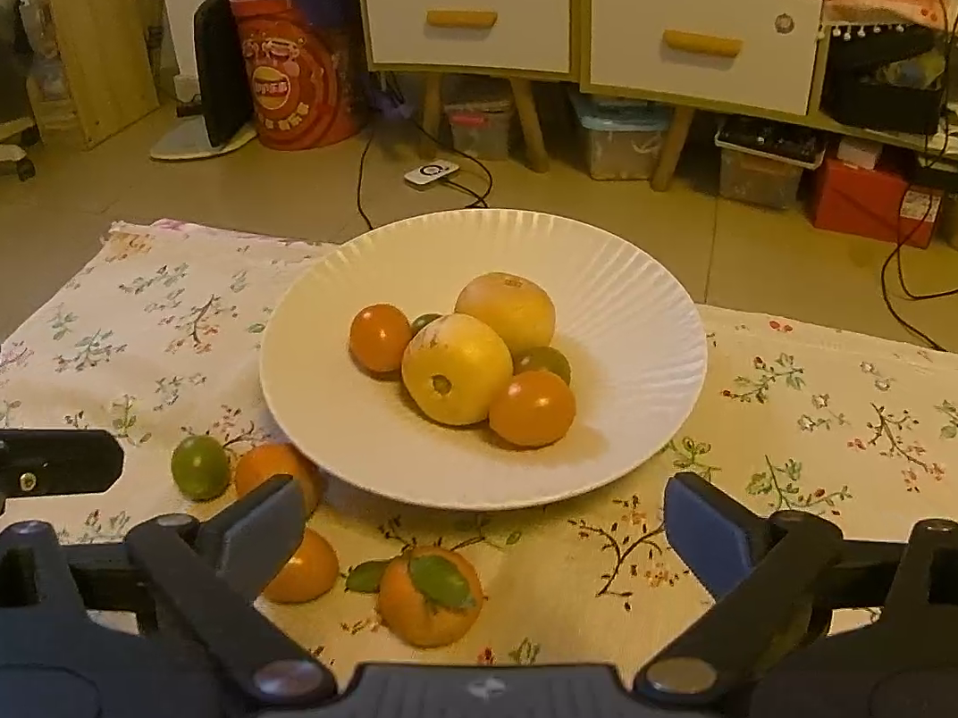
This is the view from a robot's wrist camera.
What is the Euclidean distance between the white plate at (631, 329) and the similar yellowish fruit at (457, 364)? 9.7 centimeters
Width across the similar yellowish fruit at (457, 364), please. 4.5 centimeters
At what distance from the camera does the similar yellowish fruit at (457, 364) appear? 29.0 centimeters
